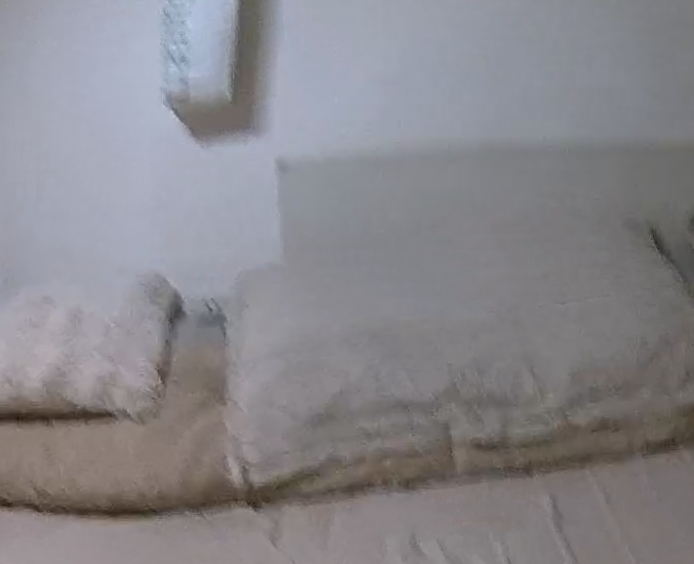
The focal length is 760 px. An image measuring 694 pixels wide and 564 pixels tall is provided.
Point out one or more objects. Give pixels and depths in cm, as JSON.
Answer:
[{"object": "bag", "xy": [202, 31], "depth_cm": 116.5}]

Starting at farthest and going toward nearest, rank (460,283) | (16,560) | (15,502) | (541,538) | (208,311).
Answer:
1. (208,311)
2. (460,283)
3. (15,502)
4. (16,560)
5. (541,538)

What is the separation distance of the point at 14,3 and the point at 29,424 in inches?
30.46

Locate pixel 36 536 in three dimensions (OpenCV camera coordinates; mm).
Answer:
(-416, 295, 890)

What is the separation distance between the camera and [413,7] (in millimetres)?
1242

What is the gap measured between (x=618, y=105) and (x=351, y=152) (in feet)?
1.519

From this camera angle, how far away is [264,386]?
996 mm

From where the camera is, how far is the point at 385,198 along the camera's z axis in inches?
50.87

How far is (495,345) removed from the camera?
99.8 centimetres

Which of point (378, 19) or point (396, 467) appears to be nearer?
point (396, 467)

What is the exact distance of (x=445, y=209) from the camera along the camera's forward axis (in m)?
1.290

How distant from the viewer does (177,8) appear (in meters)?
1.162

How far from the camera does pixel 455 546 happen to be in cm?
76.0

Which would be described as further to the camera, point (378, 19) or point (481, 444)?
point (378, 19)

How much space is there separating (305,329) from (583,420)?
40.0 centimetres

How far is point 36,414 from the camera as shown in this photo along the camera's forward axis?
1.014 meters

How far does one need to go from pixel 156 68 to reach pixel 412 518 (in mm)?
882

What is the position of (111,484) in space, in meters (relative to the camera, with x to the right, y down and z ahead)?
(-0.316, 0.243, 0.939)
